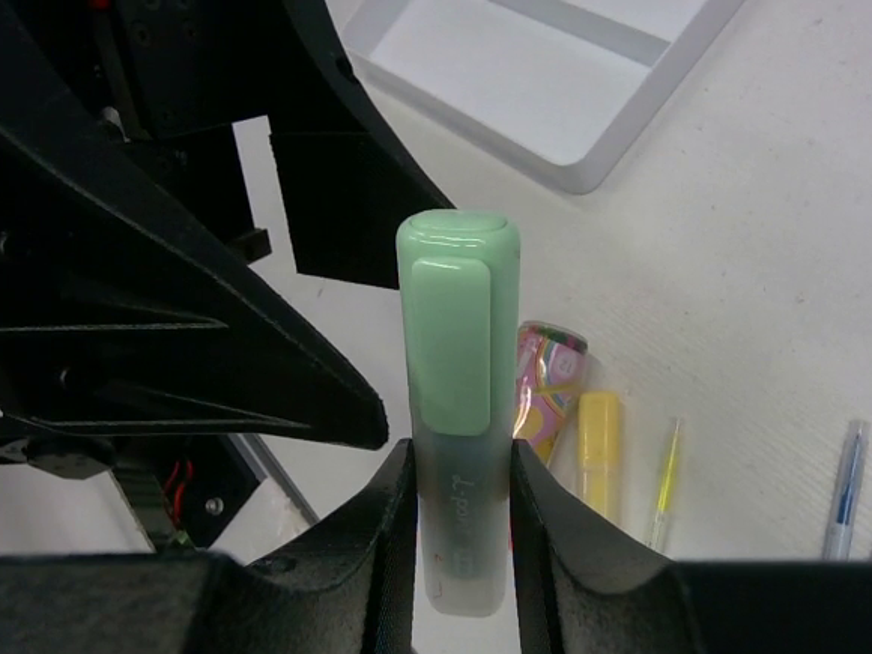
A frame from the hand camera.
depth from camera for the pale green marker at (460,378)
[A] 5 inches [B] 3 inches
[A]
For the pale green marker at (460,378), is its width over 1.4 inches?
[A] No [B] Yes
[A]
